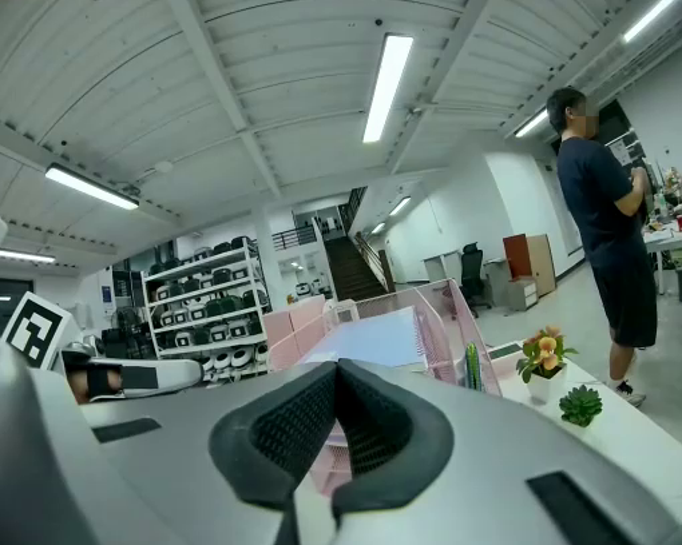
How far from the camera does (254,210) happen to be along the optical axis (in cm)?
316.3

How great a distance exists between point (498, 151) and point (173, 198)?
527.1 centimetres

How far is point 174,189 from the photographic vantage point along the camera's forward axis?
2.25 metres

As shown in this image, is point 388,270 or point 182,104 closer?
point 182,104

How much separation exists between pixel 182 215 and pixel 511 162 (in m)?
5.86

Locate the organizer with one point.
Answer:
[456, 313]

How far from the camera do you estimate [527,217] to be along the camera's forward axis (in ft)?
8.14

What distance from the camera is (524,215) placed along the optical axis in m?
2.48

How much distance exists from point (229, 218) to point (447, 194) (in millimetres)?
4179

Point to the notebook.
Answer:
(376, 342)

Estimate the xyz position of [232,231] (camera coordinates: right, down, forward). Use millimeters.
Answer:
(-3085, -1130, 5239)

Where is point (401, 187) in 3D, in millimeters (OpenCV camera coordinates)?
(1412, -1955, 4334)

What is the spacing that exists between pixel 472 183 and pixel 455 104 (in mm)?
1443

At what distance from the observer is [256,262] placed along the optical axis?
2.99 metres

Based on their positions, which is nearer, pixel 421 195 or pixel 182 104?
pixel 182 104

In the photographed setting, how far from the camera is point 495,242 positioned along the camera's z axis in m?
2.85

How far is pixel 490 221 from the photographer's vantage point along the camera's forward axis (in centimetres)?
284.0

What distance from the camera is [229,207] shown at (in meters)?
3.12

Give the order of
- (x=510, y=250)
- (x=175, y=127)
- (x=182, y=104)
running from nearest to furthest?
(x=182, y=104)
(x=175, y=127)
(x=510, y=250)
